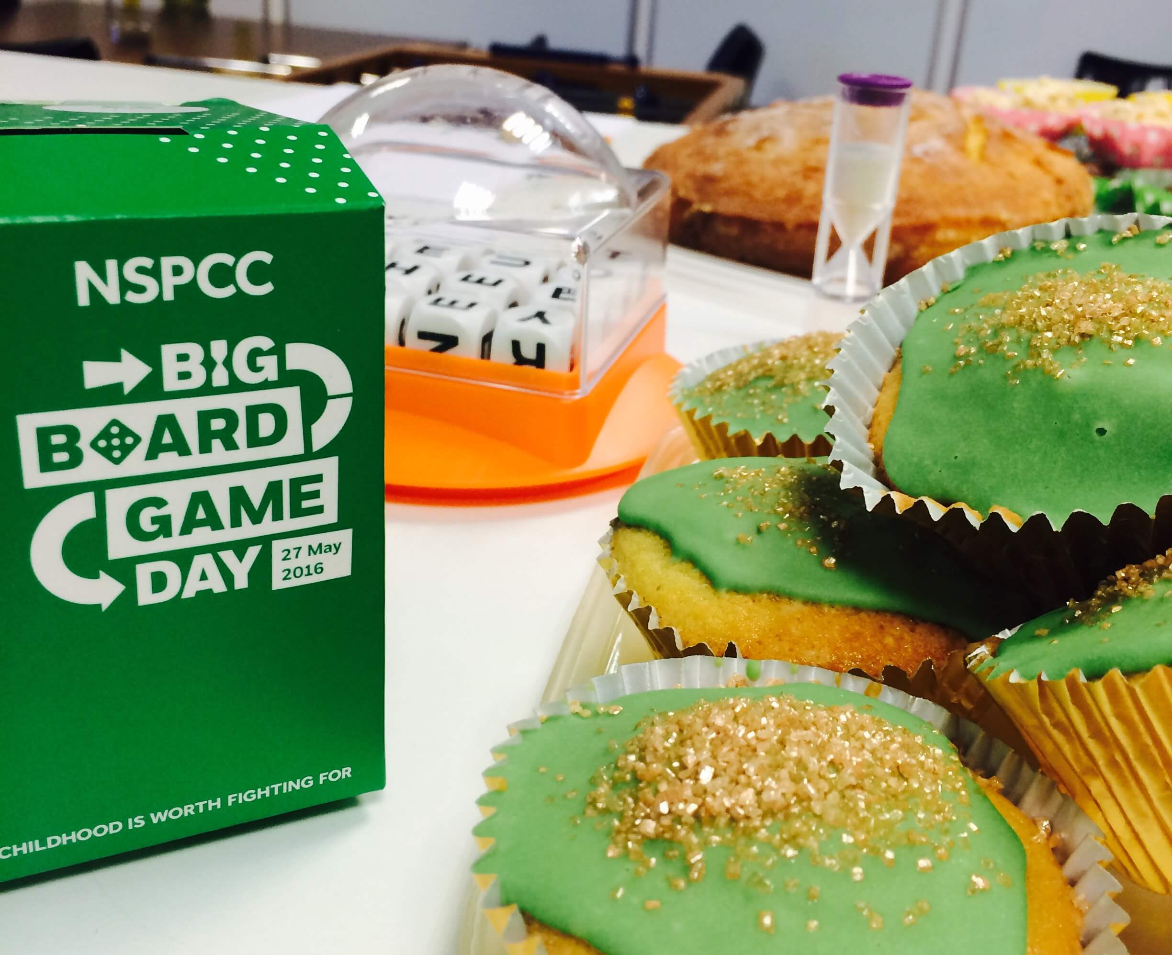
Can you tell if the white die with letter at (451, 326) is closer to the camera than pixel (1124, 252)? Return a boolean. False
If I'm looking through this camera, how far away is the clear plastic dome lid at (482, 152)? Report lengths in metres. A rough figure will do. 0.42 m.
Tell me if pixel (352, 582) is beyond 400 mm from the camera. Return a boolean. False
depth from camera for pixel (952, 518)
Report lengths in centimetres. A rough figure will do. 30 cm.
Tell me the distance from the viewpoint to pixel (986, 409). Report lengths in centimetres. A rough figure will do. 30 cm.
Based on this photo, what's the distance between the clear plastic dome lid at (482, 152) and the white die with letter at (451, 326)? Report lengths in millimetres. 66 mm.
